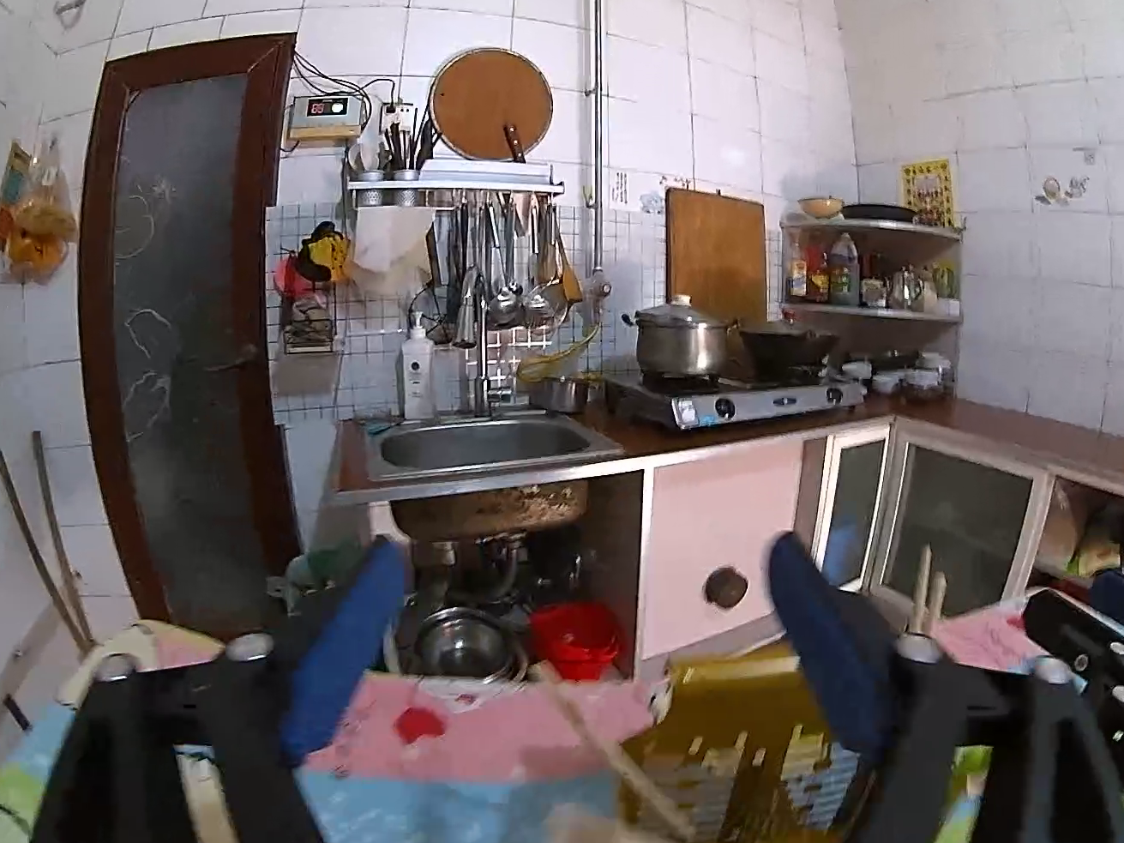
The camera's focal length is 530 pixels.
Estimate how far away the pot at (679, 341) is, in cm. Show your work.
Actual size ~ 23.2 cm
Edge pixels: (638, 334), (727, 336)
Apparent size = sqrt((727 - 638)**2 + (336 - 334)**2) = 89 px
Depth = focal length * actual size / apparent size = 530 * 23.2 / 89 = 138.2 cm
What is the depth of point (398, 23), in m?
1.20
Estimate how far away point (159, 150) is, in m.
1.01
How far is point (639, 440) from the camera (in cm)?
117.9
